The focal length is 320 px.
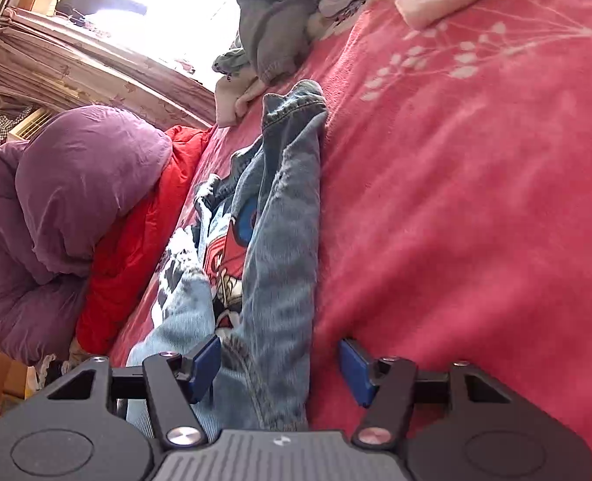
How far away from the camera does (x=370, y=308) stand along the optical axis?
0.482 ft

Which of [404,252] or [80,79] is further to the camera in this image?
[80,79]

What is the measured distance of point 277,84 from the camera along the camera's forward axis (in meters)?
0.529

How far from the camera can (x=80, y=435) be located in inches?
1.76

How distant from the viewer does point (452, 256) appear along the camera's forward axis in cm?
12.4

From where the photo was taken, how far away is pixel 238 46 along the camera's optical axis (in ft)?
1.993

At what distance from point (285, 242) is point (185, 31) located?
3.465 m

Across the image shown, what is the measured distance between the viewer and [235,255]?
0.275m

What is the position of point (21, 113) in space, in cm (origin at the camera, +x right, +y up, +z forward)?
(-197.1, 99.1, 159.4)

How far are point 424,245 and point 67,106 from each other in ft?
8.420

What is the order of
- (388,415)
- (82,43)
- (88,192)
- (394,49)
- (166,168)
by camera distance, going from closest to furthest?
(388,415), (394,49), (88,192), (166,168), (82,43)

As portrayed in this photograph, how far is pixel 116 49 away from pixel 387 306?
2352 mm

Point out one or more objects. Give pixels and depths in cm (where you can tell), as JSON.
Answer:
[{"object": "blue denim garment", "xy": [283, 250], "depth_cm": 19.5}, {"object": "pink garment", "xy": [435, 2]}, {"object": "red quilt", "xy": [136, 250], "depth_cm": 65.7}, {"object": "purple duvet", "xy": [65, 215], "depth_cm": 58.4}, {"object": "pink-red blanket", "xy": [479, 232], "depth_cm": 11.8}]

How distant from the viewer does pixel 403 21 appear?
253 millimetres

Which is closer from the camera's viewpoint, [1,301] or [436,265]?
[436,265]

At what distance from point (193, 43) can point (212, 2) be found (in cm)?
48.9

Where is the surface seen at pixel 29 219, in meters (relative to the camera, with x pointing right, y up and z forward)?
(-0.634, 0.065, 0.582)

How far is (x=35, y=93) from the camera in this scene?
1625 mm
